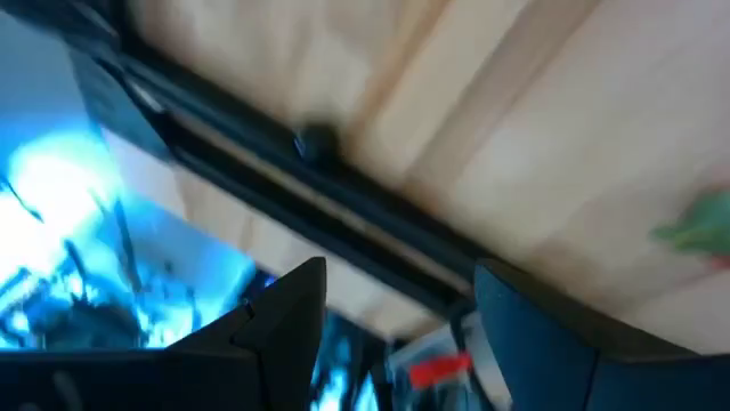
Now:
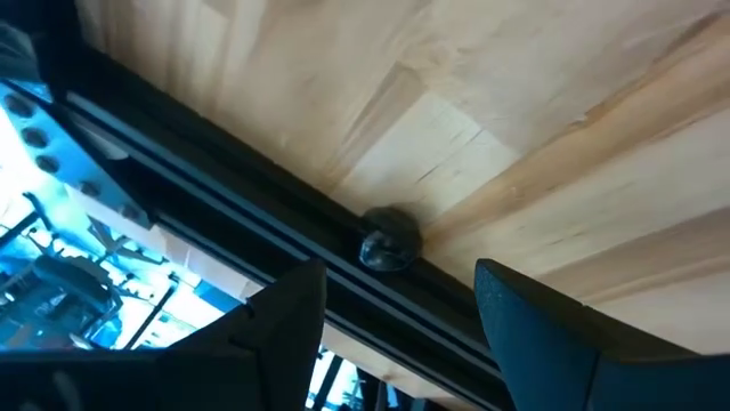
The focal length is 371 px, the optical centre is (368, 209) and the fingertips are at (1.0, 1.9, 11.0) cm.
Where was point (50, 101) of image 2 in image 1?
[121, 69]
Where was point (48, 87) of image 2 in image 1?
[120, 57]
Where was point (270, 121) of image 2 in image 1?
[243, 72]
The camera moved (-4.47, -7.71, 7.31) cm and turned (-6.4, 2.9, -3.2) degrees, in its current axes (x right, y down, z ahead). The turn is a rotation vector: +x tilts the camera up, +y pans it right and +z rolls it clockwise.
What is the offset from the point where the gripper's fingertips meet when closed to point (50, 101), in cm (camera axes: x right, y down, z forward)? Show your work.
Same point in image 1: (121, 69)
Lens distortion: small
Without the rotation = (121, 69) rotated by (6.4, -2.9, 3.2) degrees = (89, -3)
Parallax in y = -3 - 101 = -104 px
Pixels from centre = -3 - 209 = -212 px
Depth = (focal length × move down - pixels from centre × move ahead) / parallax = (371 × (-7.71) - (-212) × 7.31) / (-104) = (-2860.41 - (-1549.72)) / (-104) = -1310.69 / (-104) = 12.6 cm
Right of the camera ≈ -11.0 cm
Down from the camera ≈ -3.7 cm
From the fingertips = (right, down, depth) - fingertips = (-11.0, -3.7, 12.6) - (1.0, 1.9, 11.0) = (-12.0, -5.6, 1.6) cm
Between the fingers? no
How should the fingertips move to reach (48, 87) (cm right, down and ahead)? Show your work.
Same point in image 1: (120, 57)
Lens distortion: small
Without the rotation = (120, 57) rotated by (6.4, -2.9, 3.2) degrees = (87, -17)
Parallax in y = -17 - 87 = -104 px
Pixels from centre = -17 - 209 = -226 px
Depth = (focal length × move down - pixels from centre × move ahead) / parallax = (371 × (-7.71) - (-226) × 7.31) / (-104) = (-2860.41 - (-1652.06)) / (-104) = -1208.35 / (-104) = 11.6 cm
Right of the camera ≈ -10.2 cm
Down from the camera ≈ -3.9 cm
From the fingertips = (right, down, depth) - fingertips = (-10.2, -3.9, 11.6) - (1.0, 1.9, 11.0) = (-11.2, -5.8, 0.6) cm
Between the fingers? no
